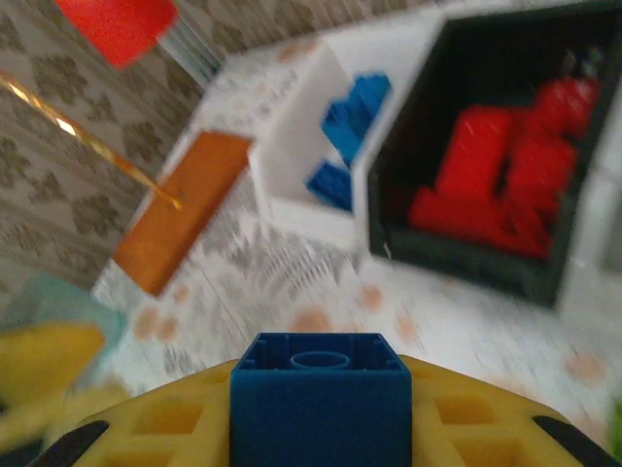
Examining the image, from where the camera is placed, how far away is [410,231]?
250 millimetres

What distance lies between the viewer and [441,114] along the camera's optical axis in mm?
287

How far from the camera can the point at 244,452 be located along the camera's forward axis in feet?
0.22

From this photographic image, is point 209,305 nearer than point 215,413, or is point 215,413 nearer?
point 215,413

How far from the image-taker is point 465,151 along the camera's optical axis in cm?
25.4

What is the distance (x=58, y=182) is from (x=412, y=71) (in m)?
0.51

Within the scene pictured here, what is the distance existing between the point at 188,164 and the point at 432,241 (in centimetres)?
36.7

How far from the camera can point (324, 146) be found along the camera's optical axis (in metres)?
0.37

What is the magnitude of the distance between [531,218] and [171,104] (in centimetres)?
61.4

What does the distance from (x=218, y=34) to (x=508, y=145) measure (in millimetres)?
541

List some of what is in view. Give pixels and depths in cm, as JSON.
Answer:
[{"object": "blue brick", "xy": [319, 407], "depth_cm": 6.6}]

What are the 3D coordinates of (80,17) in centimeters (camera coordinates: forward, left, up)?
(30.4, 18.9, 17.4)

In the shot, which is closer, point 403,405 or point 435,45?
point 403,405

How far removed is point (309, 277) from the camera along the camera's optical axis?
1.086 ft

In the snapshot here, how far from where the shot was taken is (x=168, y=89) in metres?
0.65

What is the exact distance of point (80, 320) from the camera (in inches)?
15.25

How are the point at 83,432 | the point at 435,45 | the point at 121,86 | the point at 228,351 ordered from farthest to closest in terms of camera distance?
the point at 121,86
the point at 228,351
the point at 435,45
the point at 83,432

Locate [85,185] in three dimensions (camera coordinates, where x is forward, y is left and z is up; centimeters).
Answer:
(56.1, 34.1, 7.1)
